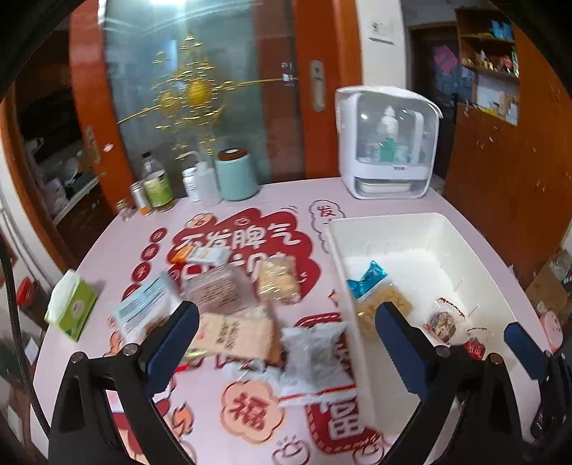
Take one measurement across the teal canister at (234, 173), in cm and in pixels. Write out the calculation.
Physical size ≈ 10.2 cm
Opposite edges: (218, 177), (254, 170)
Apparent size = √((254 - 218)² + (177 - 170)²) = 37 px
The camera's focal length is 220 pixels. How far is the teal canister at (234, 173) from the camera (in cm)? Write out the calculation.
Distance from the camera = focal length · physical size / apparent size = 220 · 10.2 / 37 = 60.6 cm
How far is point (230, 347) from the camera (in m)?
0.259
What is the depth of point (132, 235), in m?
0.541
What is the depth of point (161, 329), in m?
0.080
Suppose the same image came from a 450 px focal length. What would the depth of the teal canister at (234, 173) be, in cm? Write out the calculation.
Distance from the camera = focal length · physical size / apparent size = 450 · 10.2 / 37 = 124.1 cm
